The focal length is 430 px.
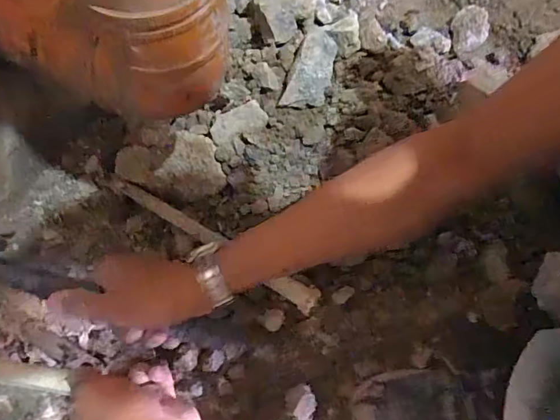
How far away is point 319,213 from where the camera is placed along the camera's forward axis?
0.377 m

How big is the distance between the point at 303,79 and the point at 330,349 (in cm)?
32.1

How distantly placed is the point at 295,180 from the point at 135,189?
0.607 feet

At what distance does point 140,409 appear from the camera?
318 mm

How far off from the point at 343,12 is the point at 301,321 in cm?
42.3

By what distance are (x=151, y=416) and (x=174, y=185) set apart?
25.4cm

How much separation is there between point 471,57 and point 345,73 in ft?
0.677

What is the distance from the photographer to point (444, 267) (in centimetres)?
51.5

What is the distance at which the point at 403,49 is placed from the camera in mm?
609

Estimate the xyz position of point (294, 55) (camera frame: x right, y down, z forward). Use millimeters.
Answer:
(18, -201, 557)

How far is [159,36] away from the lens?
0.251 m

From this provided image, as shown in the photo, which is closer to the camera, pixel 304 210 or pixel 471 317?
pixel 304 210

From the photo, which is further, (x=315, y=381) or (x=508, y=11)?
(x=508, y=11)

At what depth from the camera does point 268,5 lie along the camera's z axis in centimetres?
55.5

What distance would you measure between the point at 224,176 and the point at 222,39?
0.232 meters

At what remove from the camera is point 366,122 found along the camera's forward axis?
20.04 inches

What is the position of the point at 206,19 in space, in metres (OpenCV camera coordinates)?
(-0.045, -0.117, 0.260)

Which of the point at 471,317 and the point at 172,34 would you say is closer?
the point at 172,34

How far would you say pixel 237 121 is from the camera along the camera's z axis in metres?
0.516

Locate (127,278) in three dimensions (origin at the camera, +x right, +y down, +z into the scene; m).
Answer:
(-0.136, 0.061, 0.384)

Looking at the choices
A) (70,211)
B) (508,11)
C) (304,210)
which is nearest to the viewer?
(304,210)

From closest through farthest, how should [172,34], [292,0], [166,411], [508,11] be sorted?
1. [172,34]
2. [166,411]
3. [292,0]
4. [508,11]

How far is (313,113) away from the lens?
1.755 ft
